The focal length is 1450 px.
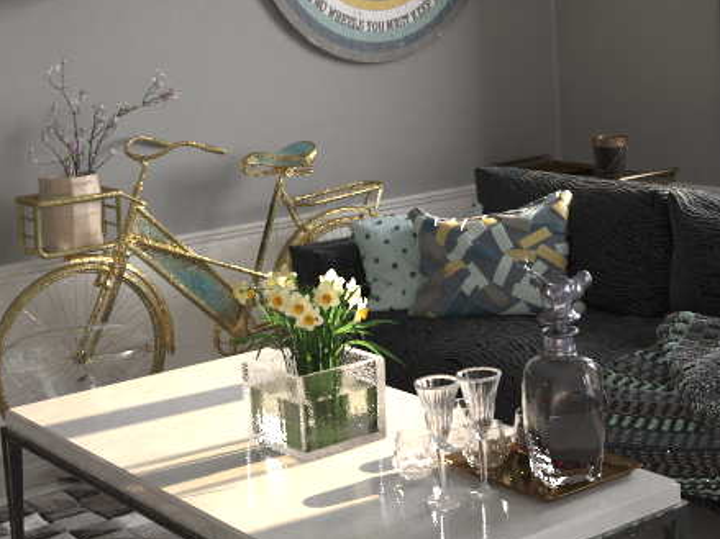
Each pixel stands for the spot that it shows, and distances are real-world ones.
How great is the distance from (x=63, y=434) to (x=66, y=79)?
1.85 m

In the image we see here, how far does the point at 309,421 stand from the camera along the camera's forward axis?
117 inches

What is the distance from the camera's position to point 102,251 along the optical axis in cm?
496

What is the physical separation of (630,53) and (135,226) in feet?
6.98

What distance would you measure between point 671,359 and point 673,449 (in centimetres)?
33

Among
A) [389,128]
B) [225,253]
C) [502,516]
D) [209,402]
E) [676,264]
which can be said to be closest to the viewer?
[502,516]

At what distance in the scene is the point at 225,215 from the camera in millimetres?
5245

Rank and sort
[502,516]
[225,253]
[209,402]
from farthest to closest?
[225,253], [209,402], [502,516]

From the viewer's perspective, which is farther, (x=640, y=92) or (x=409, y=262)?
(x=640, y=92)

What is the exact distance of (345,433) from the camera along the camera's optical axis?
303 centimetres

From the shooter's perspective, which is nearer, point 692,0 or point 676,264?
point 676,264

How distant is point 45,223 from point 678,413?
2151mm

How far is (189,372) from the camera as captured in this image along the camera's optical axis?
371 centimetres

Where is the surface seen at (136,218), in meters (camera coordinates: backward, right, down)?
(-4.83, -0.72, -0.17)

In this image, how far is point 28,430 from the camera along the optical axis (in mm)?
3402

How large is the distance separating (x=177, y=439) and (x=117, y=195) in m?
1.65

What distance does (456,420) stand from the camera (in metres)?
2.98

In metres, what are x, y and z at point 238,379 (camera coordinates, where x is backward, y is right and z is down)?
(-3.62, -0.29, 0.26)

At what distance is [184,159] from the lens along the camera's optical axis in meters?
5.12

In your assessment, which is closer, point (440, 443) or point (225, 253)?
point (440, 443)

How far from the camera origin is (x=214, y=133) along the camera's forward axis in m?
5.17

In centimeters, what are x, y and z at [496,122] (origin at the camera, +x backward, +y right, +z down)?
(-592, 56, -60)

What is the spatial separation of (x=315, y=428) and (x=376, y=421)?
0.49 feet
